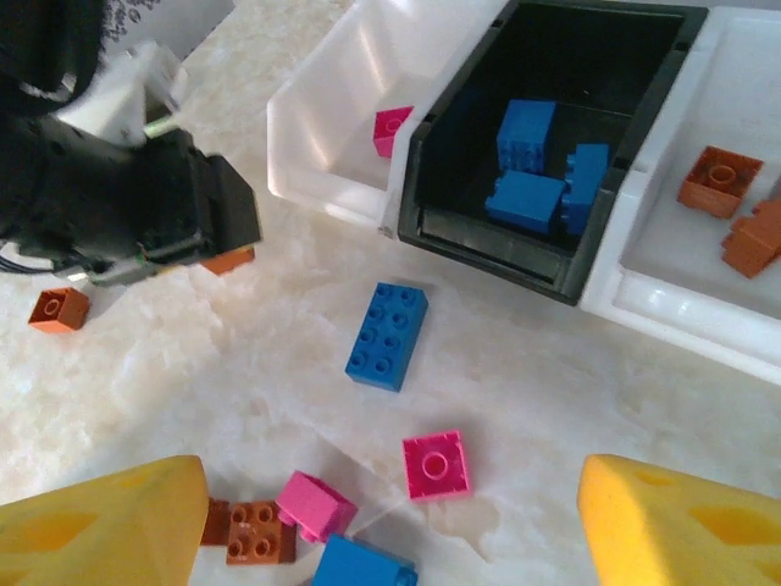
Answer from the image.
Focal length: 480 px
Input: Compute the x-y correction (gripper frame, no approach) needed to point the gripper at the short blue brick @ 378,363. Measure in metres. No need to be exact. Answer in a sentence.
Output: The sideways and vertical offset from the gripper's axis to the short blue brick @ 378,363 is 0.01 metres to the left and 0.09 metres down.
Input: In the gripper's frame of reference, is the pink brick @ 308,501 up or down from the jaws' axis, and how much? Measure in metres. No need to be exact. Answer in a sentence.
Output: The up/down offset of the pink brick @ 308,501 from the tool axis, in the gripper's own frame, is 0.13 metres down.
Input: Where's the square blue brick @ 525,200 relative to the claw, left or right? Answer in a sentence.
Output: With respect to the fingers, the square blue brick @ 525,200 is located on the right.
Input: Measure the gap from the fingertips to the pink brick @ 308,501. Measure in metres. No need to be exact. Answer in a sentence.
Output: The straight-line distance between the gripper tips and the pink brick @ 308,501 is 0.18 metres.
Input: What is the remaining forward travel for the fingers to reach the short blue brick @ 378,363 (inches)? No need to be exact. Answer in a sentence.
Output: Along the tool axis, the short blue brick @ 378,363 sits beyond the tool tip by 7 inches.
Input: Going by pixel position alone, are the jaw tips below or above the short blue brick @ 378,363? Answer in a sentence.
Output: In the photo, the jaw tips are below the short blue brick @ 378,363.
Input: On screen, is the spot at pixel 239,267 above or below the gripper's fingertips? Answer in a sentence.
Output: In the shot, the spot at pixel 239,267 is above the gripper's fingertips.
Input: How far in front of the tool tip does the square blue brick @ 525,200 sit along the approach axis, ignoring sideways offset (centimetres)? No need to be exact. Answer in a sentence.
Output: Depth-wise, along the approach, the square blue brick @ 525,200 lies in front of the fingers by 22 centimetres.
